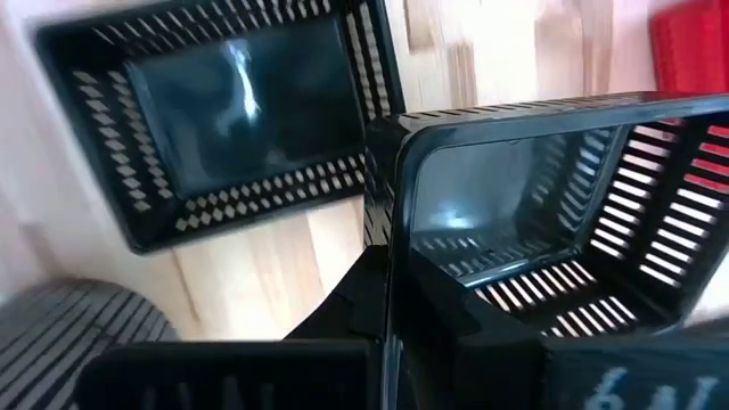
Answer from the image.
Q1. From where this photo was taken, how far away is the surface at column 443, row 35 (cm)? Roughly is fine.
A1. Approx. 24 cm

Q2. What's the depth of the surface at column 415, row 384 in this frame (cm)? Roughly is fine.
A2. Approx. 8 cm

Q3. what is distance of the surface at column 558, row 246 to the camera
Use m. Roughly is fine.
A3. Approx. 0.19 m

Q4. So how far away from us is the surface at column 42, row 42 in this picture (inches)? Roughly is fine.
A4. Approx. 6 in

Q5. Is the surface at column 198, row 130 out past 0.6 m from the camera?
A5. No

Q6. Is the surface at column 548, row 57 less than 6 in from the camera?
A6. No

